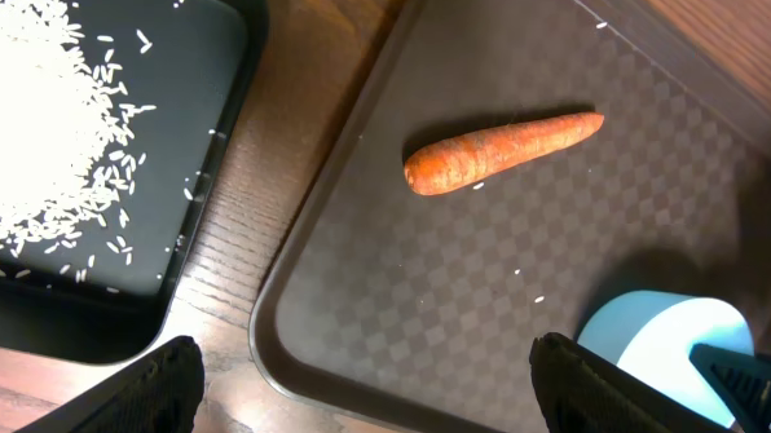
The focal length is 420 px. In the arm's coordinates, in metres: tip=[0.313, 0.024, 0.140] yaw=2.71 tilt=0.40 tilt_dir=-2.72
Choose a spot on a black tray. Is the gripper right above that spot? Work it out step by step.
Black tray: pixel (92, 322)
Spot straight below the gripper: (293, 228)
Gap right in the picture ≈ -0.103 m
Gap up in the picture ≈ -0.044 m
Picture right, in the arm's axes = (cos(yaw), sin(yaw)) = (cos(2.71), sin(2.71)) = (-0.908, 0.418)
Picture up, in the arm's axes = (-sin(yaw), cos(yaw)) = (-0.418, -0.908)
Move = gap right × picture right + gap up × picture up = -0.103 × (-0.908, 0.418) + (-0.044) × (-0.418, -0.908) = (0.112, -0.003) m
New position = tip + move = (0.313, 0.024) + (0.112, -0.003) = (0.425, 0.021) m
Distance to move = √(0.112² + (-0.003)²) = 0.112 m
Lined up (within 0.02 m)? 0.112 ≥ 0.02, so no
